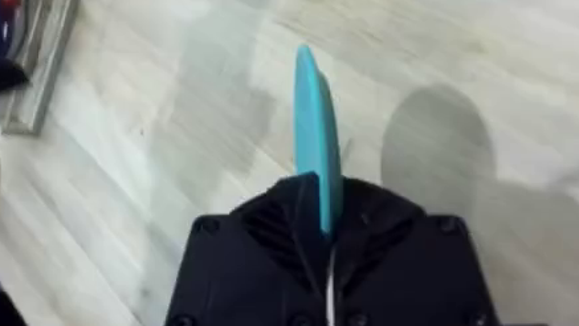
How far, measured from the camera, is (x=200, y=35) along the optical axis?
47.4cm

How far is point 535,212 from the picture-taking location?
304 mm

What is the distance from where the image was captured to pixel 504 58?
315mm

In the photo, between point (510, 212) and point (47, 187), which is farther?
point (47, 187)

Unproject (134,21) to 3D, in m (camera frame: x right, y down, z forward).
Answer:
(-0.165, -0.152, 0.530)

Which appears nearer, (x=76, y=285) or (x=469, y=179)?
(x=469, y=179)

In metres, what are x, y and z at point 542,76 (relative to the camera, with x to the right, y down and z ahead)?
(0.164, -0.056, 0.302)

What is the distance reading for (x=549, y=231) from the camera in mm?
300

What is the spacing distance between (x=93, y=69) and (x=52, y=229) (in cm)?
19.4

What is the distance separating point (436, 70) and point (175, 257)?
300 millimetres

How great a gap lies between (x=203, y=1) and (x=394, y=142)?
24.2 centimetres

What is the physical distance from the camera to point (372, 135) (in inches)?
14.52

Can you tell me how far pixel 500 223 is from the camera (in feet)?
1.038

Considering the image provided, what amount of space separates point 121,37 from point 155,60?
6.4cm

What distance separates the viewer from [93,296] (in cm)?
54.2

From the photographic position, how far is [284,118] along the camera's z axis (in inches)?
16.33

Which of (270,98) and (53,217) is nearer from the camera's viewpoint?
(270,98)
